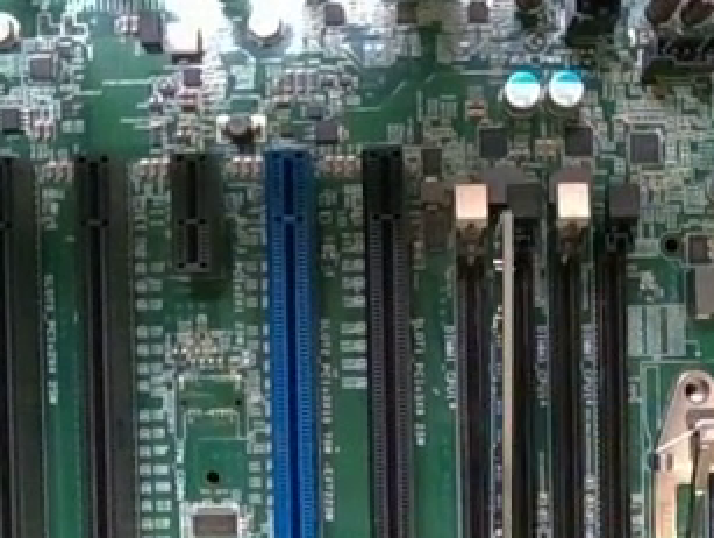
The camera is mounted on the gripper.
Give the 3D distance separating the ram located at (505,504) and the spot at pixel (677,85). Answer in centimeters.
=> 10.1cm.
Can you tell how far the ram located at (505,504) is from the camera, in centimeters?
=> 19.0cm.
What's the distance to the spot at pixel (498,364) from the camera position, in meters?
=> 0.199m.
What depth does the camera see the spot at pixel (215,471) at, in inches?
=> 8.0in.
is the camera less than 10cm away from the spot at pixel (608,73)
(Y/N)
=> N.
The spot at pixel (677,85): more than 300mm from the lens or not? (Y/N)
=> N.
